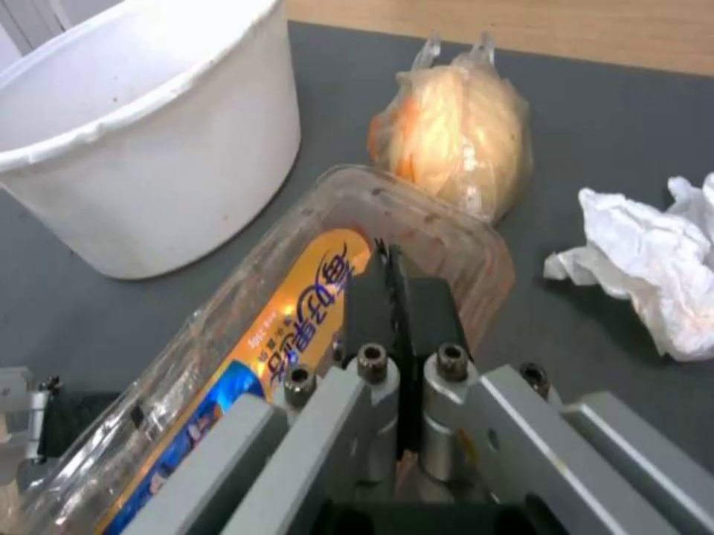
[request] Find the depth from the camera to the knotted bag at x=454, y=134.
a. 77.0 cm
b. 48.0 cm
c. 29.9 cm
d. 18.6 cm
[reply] d
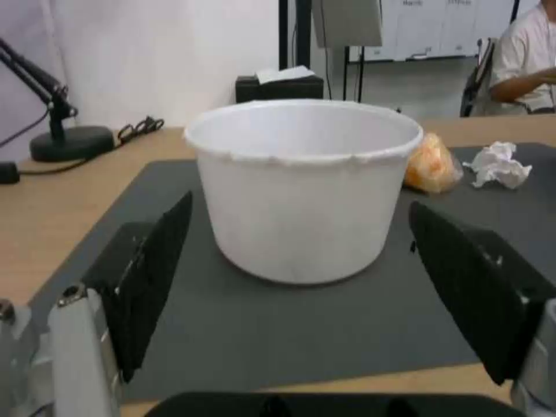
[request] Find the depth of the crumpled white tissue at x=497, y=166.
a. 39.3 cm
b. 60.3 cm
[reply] a
